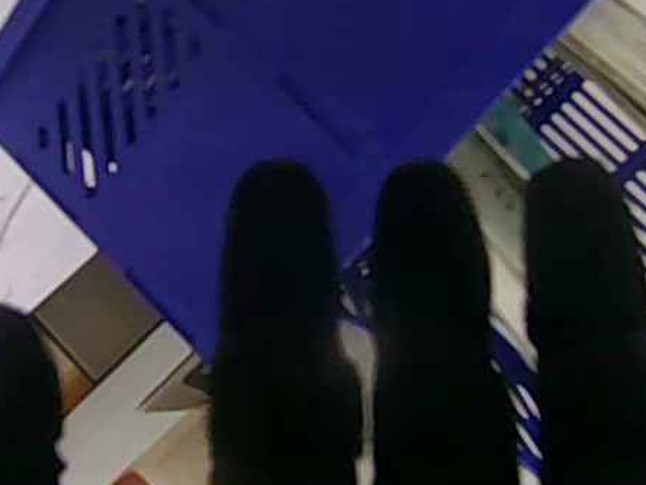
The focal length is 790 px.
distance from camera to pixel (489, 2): 20.1cm.
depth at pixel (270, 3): 21.7cm.
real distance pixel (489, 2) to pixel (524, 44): 1.4cm.
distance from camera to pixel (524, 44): 19.9cm.
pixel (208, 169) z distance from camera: 22.5cm.
